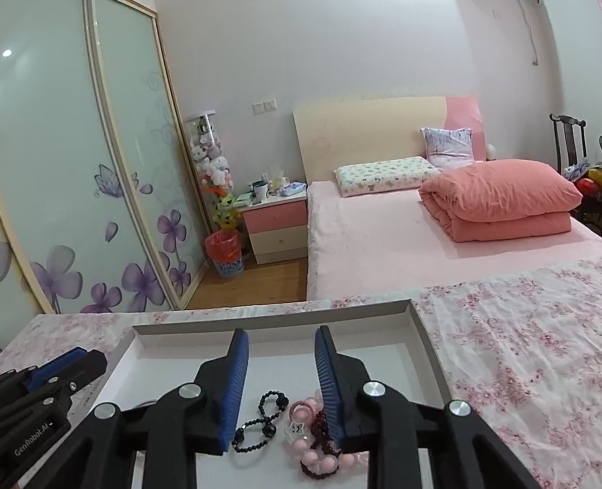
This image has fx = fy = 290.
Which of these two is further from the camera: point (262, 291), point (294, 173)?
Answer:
I think point (294, 173).
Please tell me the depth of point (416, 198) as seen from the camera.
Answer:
Depth: 1.50 m.
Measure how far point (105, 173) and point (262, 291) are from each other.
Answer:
About 1.17 m.
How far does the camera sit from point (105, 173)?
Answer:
It's about 1.20 m away.
